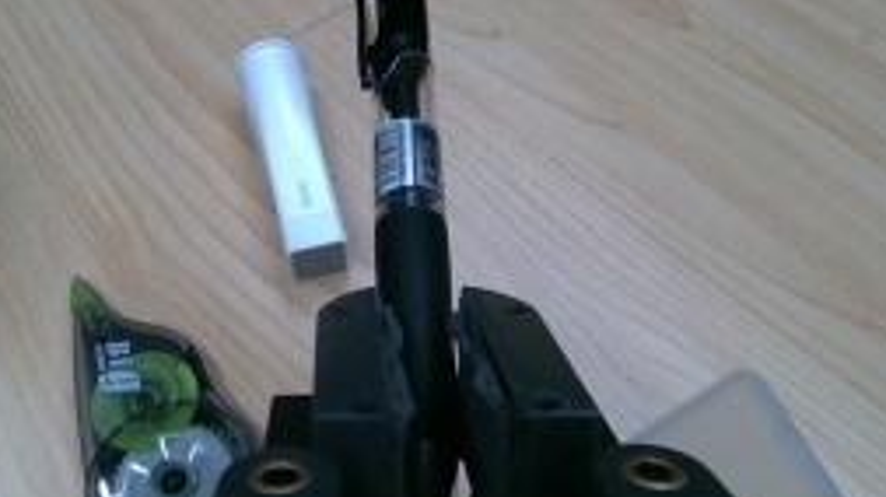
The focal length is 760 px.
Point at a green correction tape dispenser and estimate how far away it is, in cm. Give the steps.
Pixel: (166, 435)
Edge pixels: (82, 425), (236, 413)
Size in pixels = √((236 - 82)² + (425 - 413)²) = 154 px
Physical size ≈ 4.3 cm
Distance from the camera = focal length × physical size / size in pixels = 760 × 4.3 / 154 = 21.2 cm
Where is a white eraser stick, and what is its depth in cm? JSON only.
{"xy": [271, 64], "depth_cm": 26.9}
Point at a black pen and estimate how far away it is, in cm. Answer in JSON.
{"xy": [414, 288], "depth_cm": 10.4}
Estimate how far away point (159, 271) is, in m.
0.255
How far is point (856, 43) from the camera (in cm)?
29.6
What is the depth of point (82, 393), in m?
0.221
